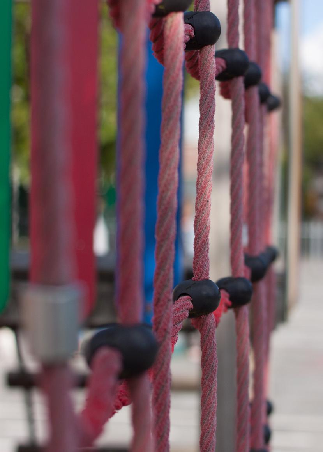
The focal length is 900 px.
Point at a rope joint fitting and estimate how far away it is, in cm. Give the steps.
Position in the image: (52, 320)
Endpoints: (50, 286), (54, 363)
Size in the image = √((54 - 50)² + (363 - 286)²) = 77 px
Real size ≈ 4.0 cm
Depth = focal length × real size / size in the image = 900 × 4.0 / 77 = 46.8 cm
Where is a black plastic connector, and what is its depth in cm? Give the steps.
Position in the image: (127, 346)
Endpoints: (89, 340), (156, 352)
Size in the image = √((156 - 89)² + (352 - 340)²) = 68 px
Real size ≈ 4.2 cm
Depth = focal length × real size / size in the image = 900 × 4.2 / 68 = 55.6 cm
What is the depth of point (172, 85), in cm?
66.5
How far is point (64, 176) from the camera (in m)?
0.463
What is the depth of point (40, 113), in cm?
46.4
